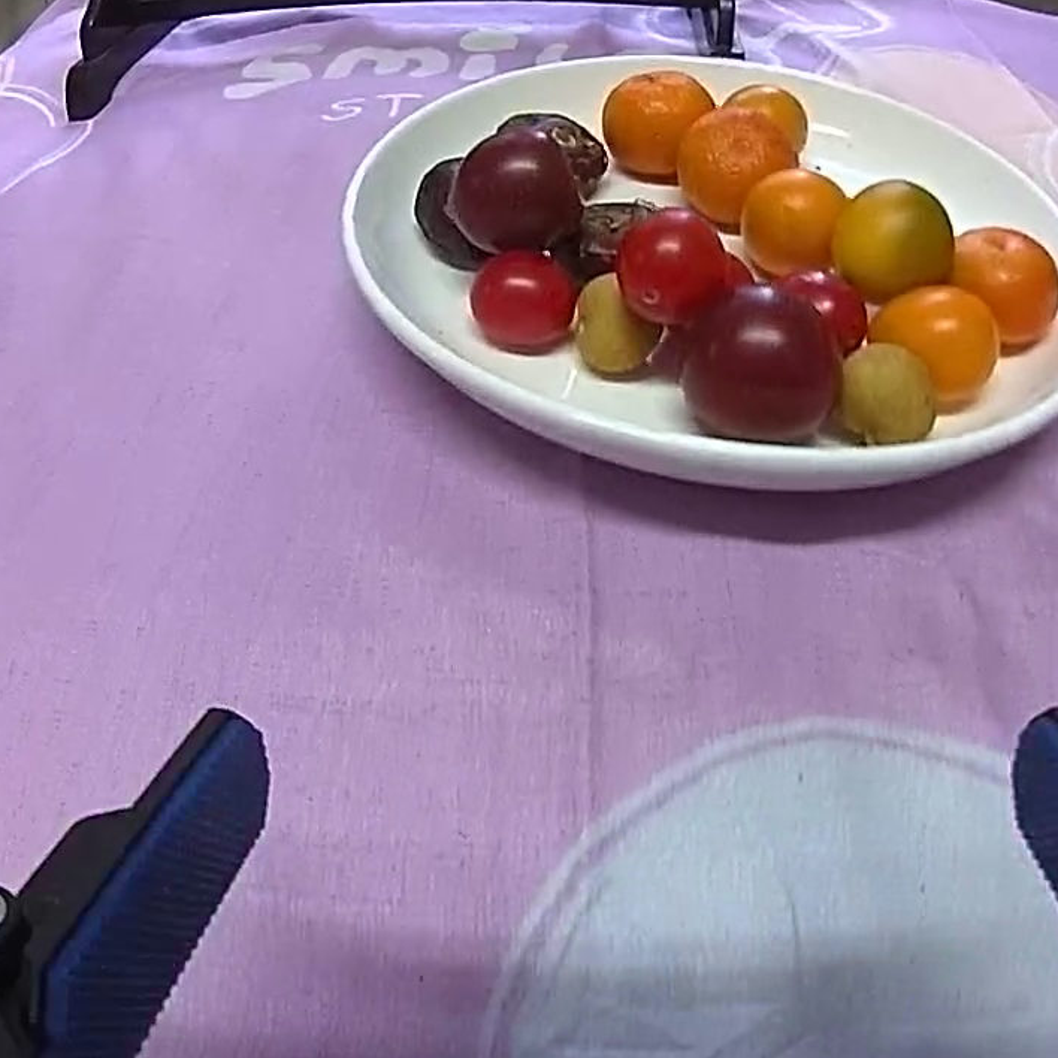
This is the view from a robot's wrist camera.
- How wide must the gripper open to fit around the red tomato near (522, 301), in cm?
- 3.1 cm
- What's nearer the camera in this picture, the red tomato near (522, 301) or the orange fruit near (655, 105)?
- The red tomato
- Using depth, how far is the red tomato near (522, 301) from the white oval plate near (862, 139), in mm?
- 198 mm
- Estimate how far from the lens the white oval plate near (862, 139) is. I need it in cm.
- 37.3 cm
